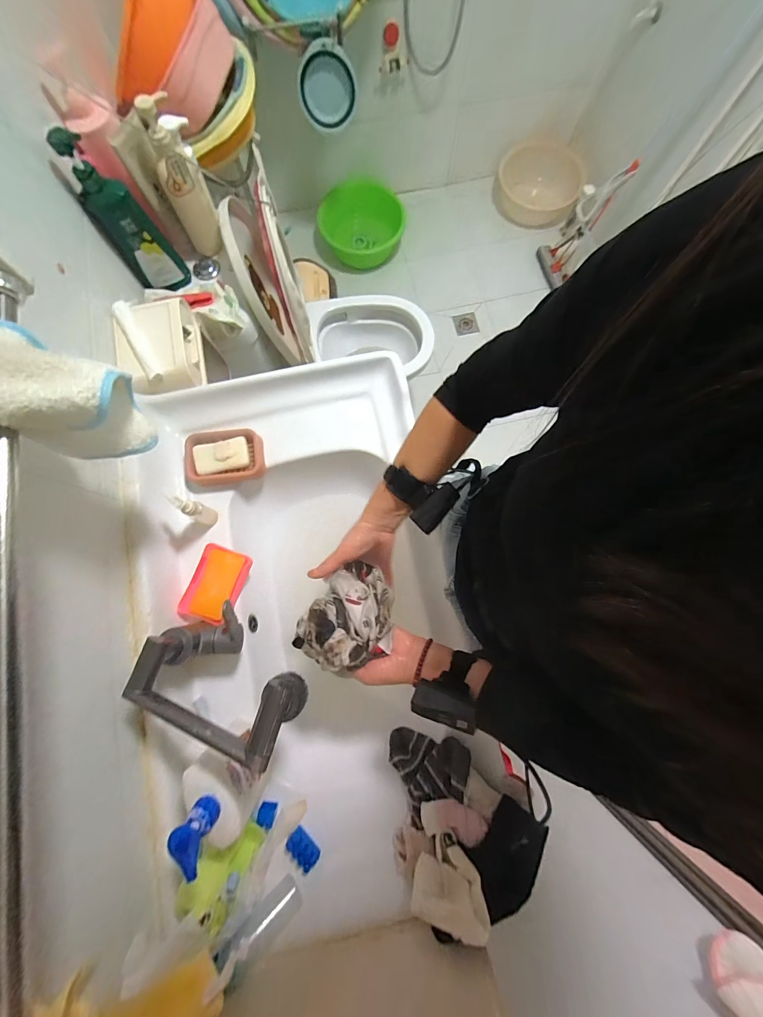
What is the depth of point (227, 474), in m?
0.591
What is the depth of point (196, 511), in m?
0.536
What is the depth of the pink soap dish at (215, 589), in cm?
56.3
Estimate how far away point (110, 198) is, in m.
0.614
